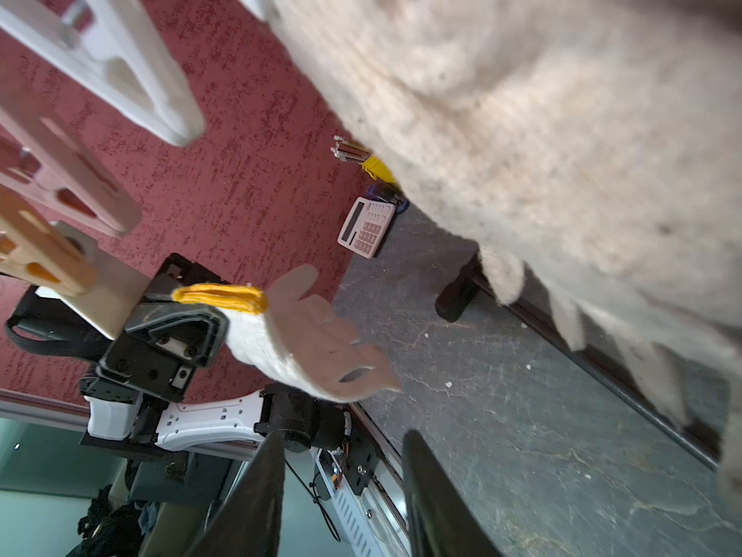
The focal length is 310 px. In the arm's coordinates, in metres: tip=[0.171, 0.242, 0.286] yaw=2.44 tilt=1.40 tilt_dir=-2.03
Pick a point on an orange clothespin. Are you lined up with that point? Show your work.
Orange clothespin: at (29, 250)
Where the gripper would land, going straight down: (684, 547)
Error right in the picture: about -0.115 m
Error up in the picture: about 0.102 m
Picture right, in the arm's axes = (cos(yaw), sin(yaw)) = (cos(2.44), sin(2.44)) = (-0.764, 0.645)
Picture up, in the arm's axes = (-sin(yaw), cos(yaw)) = (-0.645, -0.764)
Move = error right * picture right + error up * picture up = -0.115 * (-0.764, 0.645) + 0.102 * (-0.645, -0.764) = (0.022, -0.152) m
New position = tip + move = (0.171, 0.242) + (0.022, -0.152) = (0.193, 0.090) m
Distance to move = sqrt(0.022^2 + (-0.152)^2) = 0.154 m
Lined up (within 0.02 m)? 0.154 >= 0.02, so no
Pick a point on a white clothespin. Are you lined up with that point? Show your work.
White clothespin: at (116, 56)
Where the gripper would land, going straight down: (684, 547)
Error right in the picture: about 0.032 m (measured in the arm's xy plane; from this camera angle, the point appears left of the landing spot)
Error up in the picture: about 0.064 m
Picture right, in the arm's axes = (cos(yaw), sin(yaw)) = (cos(2.44), sin(2.44)) = (-0.764, 0.645)
Picture up, in the arm's axes = (-sin(yaw), cos(yaw)) = (-0.645, -0.764)
Move = error right * picture right + error up * picture up = 0.032 * (-0.764, 0.645) + 0.064 * (-0.645, -0.764) = (-0.066, -0.028) m
New position = tip + move = (0.171, 0.242) + (-0.066, -0.028) = (0.105, 0.214) m
Distance to move = sqrt((-0.066)^2 + (-0.028)^2) = 0.072 m
Lined up (within 0.02 m)? 0.072 >= 0.02, so no
